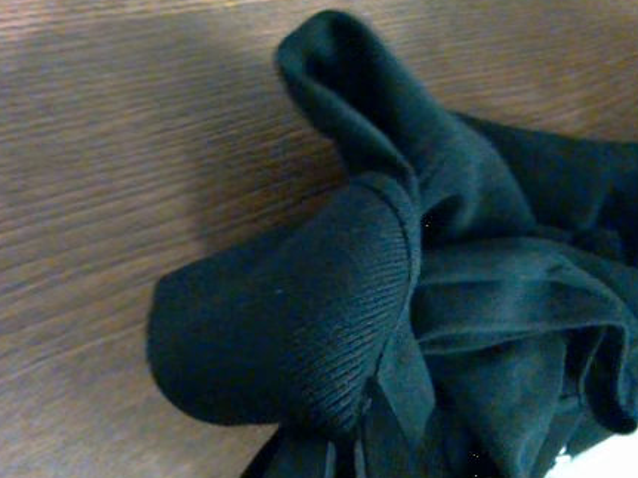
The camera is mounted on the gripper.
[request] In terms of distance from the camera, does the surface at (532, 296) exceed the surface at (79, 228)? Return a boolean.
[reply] true
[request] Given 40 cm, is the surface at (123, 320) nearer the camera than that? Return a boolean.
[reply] true
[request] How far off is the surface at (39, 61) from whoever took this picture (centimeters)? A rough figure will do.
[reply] Approximately 17 cm.
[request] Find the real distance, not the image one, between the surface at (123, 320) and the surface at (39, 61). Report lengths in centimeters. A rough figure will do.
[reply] Roughly 9 cm in a straight line.
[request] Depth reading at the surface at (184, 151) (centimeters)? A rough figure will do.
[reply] The camera is 18 cm from the surface at (184, 151).
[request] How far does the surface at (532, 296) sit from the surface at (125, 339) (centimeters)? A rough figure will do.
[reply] About 16 cm.
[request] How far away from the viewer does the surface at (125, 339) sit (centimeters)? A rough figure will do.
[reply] Roughly 17 cm from the viewpoint.
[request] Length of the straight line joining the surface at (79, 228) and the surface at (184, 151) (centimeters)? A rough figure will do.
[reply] approx 5 cm
